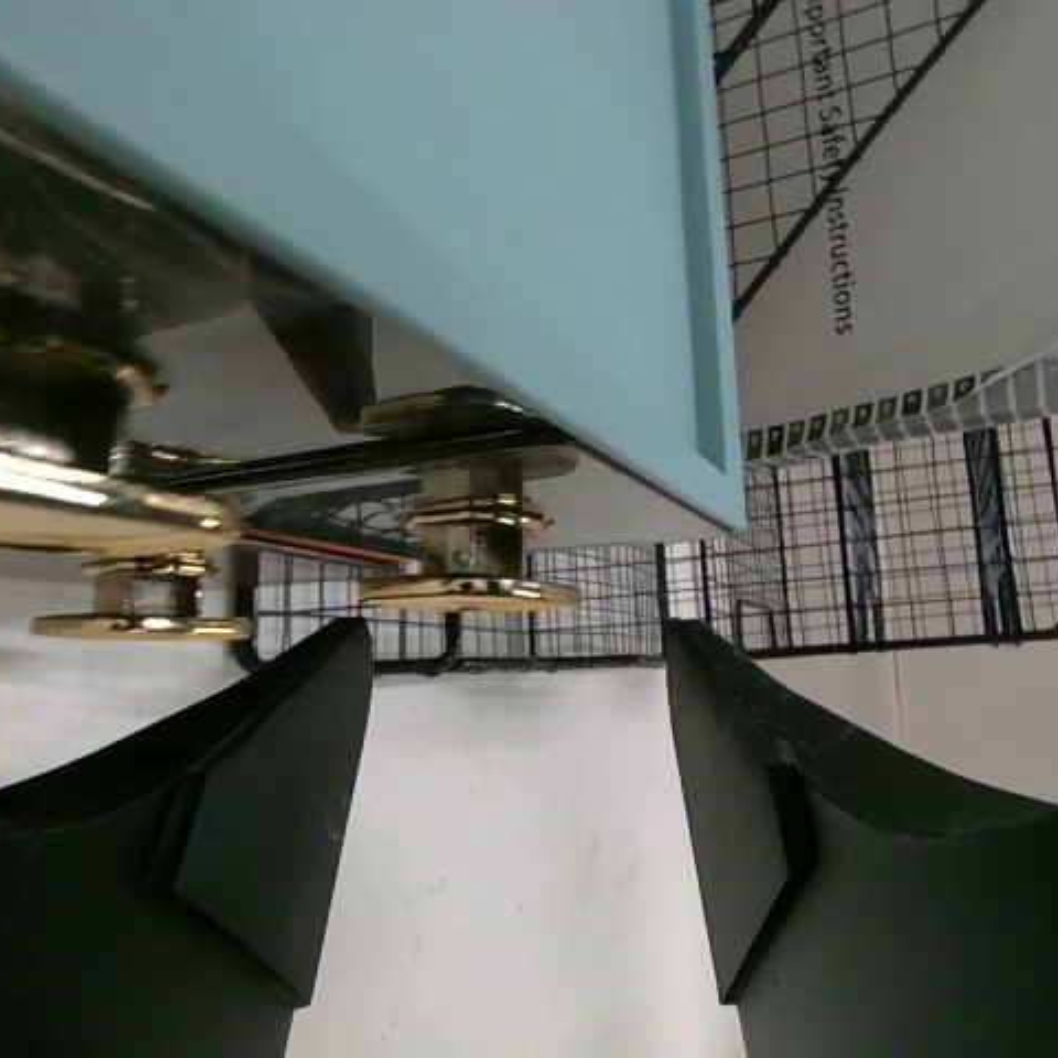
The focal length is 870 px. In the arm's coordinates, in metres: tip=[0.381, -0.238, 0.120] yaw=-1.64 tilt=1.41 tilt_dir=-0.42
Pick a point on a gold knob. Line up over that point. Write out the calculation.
Gold knob: at (474, 591)
Spot straight below the gripper: (69, 676)
Offset right in the image ~ -0.020 m (as if seen from straight overhead; perspective puts the point's pixel right of the landing spot)
Offset up in the image ~ 0.004 m
Image right, in the arm's axes = (cos(yaw), sin(yaw)) = (cos(-1.64), sin(-1.64)) = (-0.069, -0.998)
Image up, in the arm's axes = (-sin(yaw), cos(yaw)) = (0.998, -0.069)
Move = offset right * image right + offset up * image up = -0.020 * (-0.069, -0.998) + 0.004 * (0.998, -0.069) = (0.005, 0.020) m
Goal = tip + move = (0.381, -0.238) + (0.005, 0.020) = (0.386, -0.218) m
Distance to move = sqrt(0.005**2 + 0.020**2) = 0.021 m
Lined up before moving (within 0.02 m)? 0.021 >= 0.02, so no
